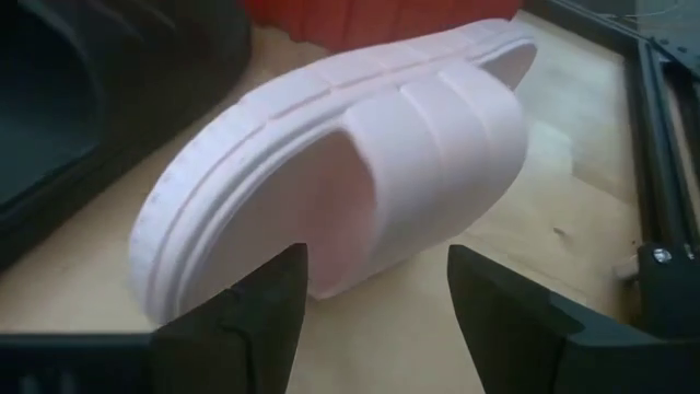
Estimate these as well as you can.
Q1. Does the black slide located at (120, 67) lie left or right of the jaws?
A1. left

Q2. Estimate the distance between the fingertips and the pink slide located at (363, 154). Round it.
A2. 3 centimetres

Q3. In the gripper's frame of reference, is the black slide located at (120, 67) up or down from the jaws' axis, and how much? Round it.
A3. 5 centimetres up

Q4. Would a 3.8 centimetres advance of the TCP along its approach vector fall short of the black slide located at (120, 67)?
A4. yep

